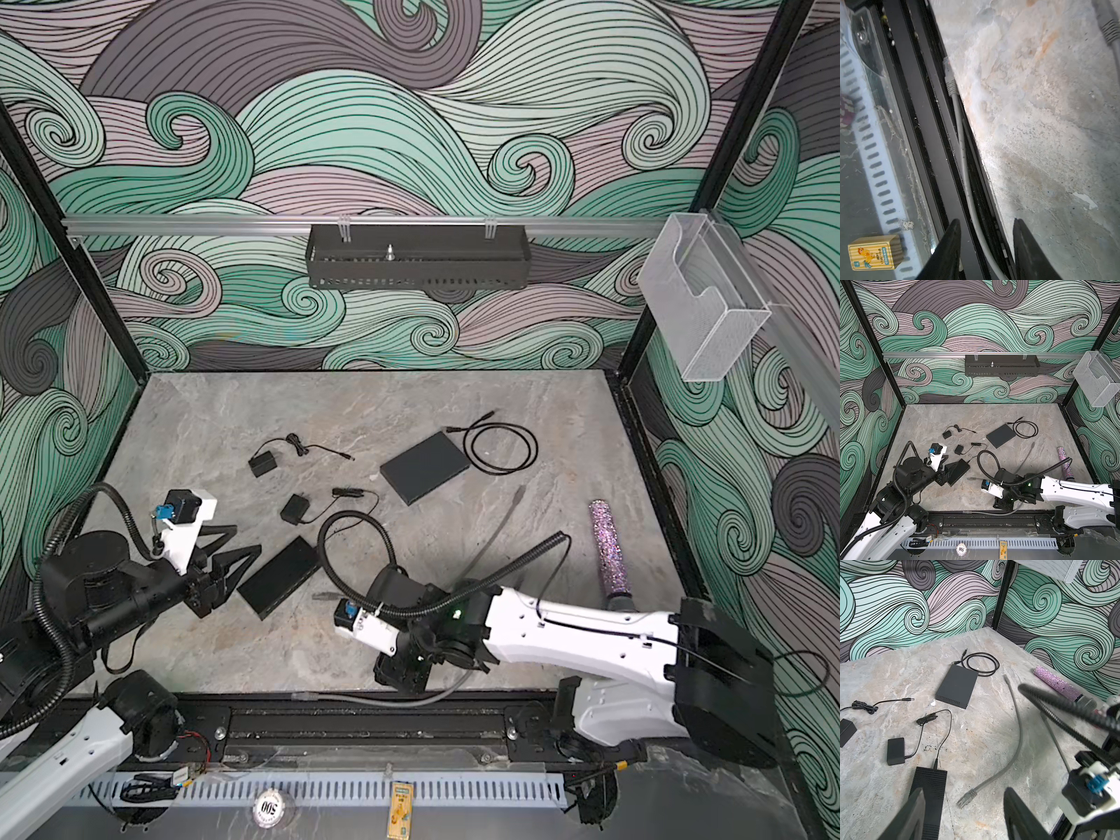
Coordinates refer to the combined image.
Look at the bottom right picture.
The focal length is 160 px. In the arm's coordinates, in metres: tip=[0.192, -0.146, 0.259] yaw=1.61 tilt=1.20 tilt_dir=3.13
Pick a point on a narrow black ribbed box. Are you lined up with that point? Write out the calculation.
Narrow black ribbed box: at (929, 798)
Spot straight below the gripper: (942, 836)
Gap right in the picture ≈ -0.030 m
Gap up in the picture ≈ 0.050 m
Picture right, in the arm's axes = (cos(yaw), sin(yaw)) = (cos(1.61), sin(1.61)) = (-0.039, 0.999)
Picture up, in the arm's axes = (-sin(yaw), cos(yaw)) = (-0.999, -0.039)
Move = gap right · picture right + gap up · picture up = -0.030 · (-0.039, 0.999) + 0.050 · (-0.999, -0.039) = (-0.049, -0.032) m
New position = tip + move = (0.192, -0.146) + (-0.049, -0.032) = (0.143, -0.178) m
Length of the move = √((-0.049)² + (-0.032)²) = 0.059 m
Lined up (within 0.02 m)? 0.059 ≥ 0.02, so no
